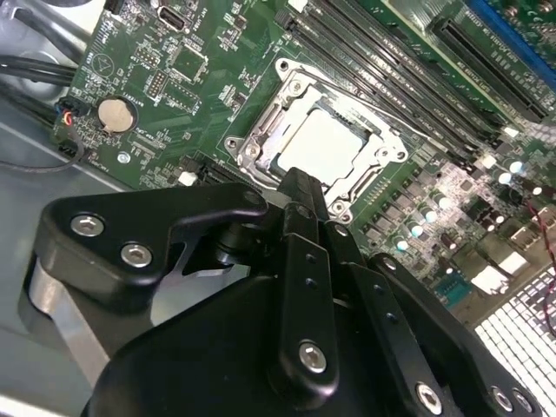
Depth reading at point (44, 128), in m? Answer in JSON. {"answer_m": 0.222}
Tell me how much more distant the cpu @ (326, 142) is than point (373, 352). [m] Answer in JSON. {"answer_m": 0.138}
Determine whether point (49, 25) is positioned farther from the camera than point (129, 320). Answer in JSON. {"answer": true}
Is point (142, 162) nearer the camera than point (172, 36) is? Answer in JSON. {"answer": false}
